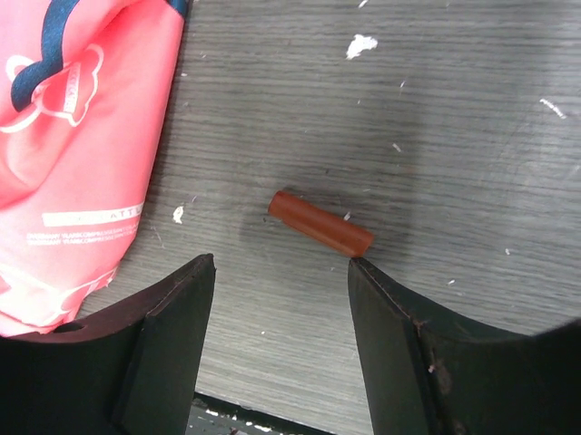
Operator: At what distance from the camera does the dark red cap appear?
Robot: Approx. 14.1 centimeters.
Operator: The gripper needs to line up with the dark red cap; what side-to-side move does that take?
Robot: Right by 1.6 centimeters.
